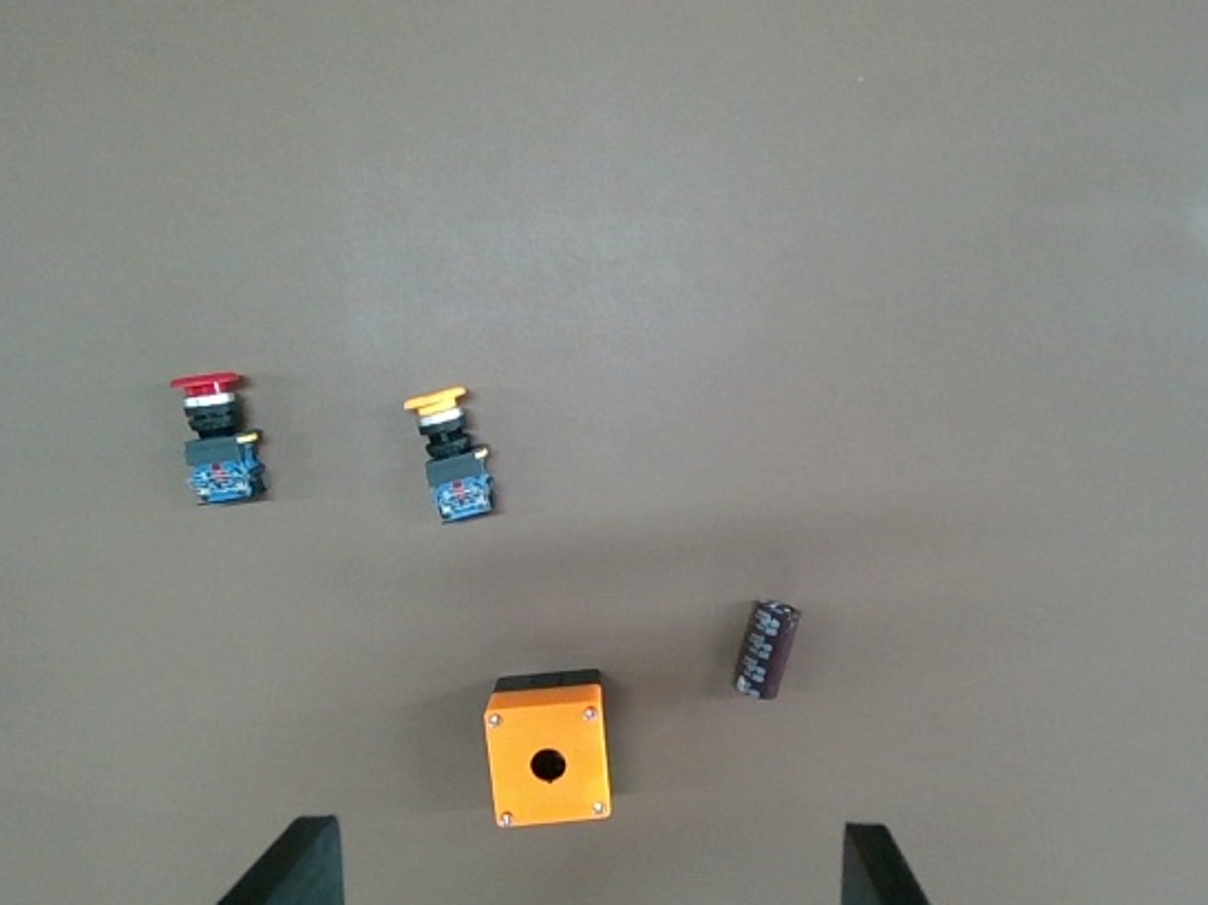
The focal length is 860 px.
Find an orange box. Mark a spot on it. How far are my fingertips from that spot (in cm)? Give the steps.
Where the fingertips would meet: pixel (600, 844), depth ≈ 16.4 cm
Orange box: pixel (546, 738), depth ≈ 52.5 cm
Ahead = object depth − fingertip depth = 52.5 − 16.4 = 36.1 cm
Right of the fingertips ≈ -5.7 cm
Down from the fingertips ≈ 6.6 cm
Distance = √(ahead² + right² + down²) = √(36.1² + (-5.7)² + 6.6²) = 37.1 cm
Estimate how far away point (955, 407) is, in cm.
56.5
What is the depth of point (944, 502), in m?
0.58
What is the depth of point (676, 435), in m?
0.56
